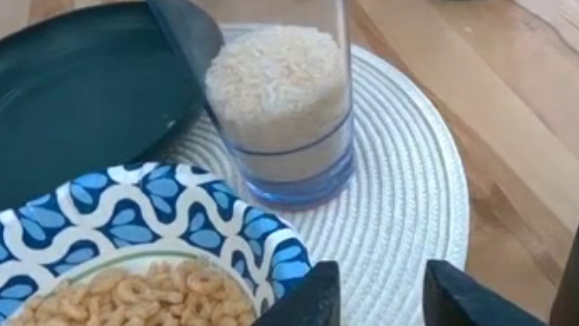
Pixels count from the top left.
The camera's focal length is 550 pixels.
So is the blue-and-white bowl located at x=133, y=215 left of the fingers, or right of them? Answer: left
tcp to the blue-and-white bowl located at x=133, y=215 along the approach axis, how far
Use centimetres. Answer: 14.2
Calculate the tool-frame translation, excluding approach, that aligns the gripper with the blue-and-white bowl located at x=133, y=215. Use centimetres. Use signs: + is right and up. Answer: (-11.2, -4.0)
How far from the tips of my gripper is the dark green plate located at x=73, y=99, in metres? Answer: 0.333
